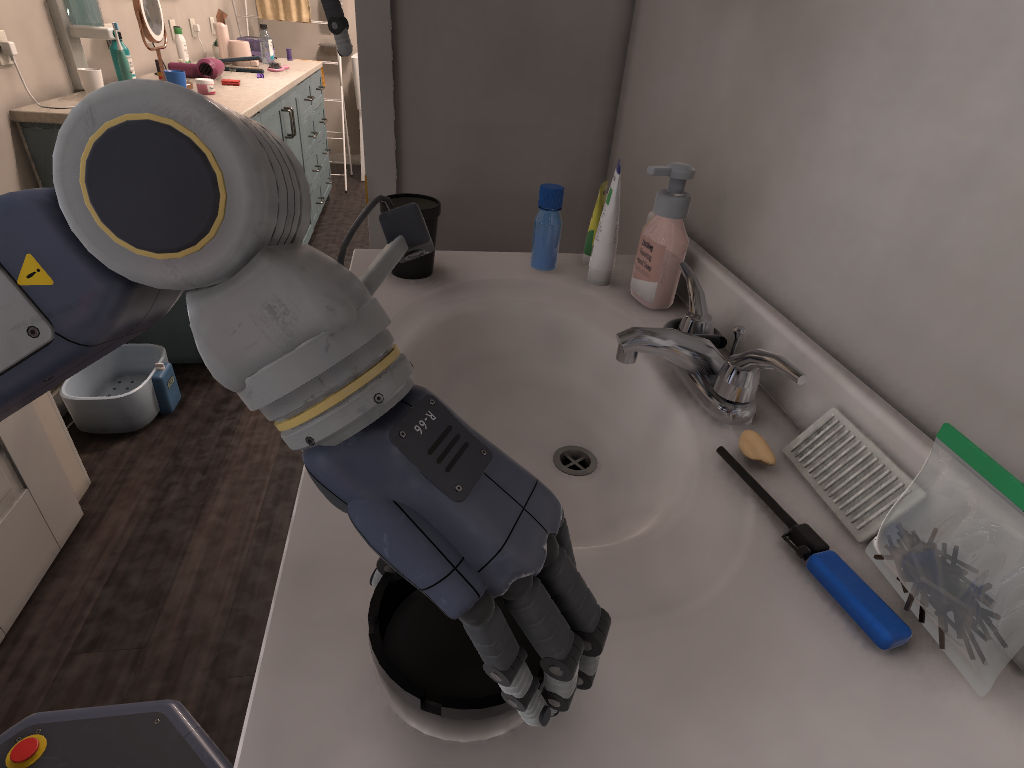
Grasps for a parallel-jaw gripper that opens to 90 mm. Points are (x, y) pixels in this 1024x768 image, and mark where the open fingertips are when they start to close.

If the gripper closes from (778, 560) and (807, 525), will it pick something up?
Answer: Yes

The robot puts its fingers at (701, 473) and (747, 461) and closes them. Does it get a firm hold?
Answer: No

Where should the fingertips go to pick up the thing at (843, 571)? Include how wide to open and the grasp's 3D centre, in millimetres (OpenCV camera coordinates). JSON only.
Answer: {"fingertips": [[787, 570], [831, 544]], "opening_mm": 55, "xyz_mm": [227, 132, 429]}

